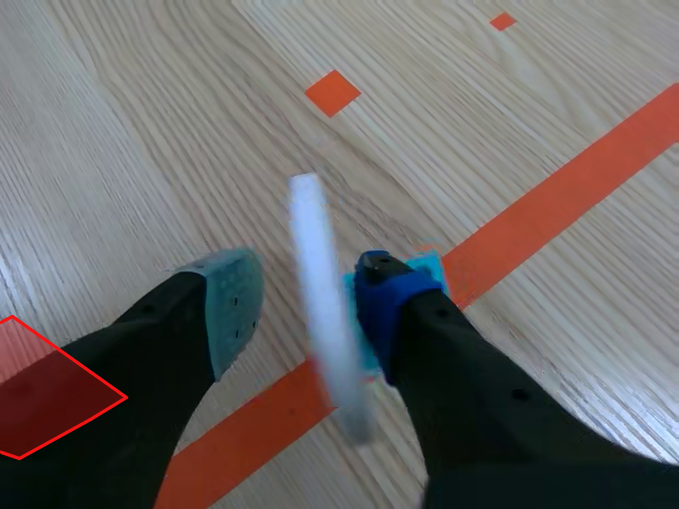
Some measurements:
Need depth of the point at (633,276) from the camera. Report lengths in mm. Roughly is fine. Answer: 149 millimetres
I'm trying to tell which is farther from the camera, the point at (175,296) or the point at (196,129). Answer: the point at (196,129)
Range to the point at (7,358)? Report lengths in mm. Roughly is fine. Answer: 159 millimetres
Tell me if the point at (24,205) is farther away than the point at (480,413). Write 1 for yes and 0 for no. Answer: 1
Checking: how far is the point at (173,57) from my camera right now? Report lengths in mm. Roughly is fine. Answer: 208 millimetres
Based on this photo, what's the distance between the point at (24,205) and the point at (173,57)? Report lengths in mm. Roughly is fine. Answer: 99 millimetres
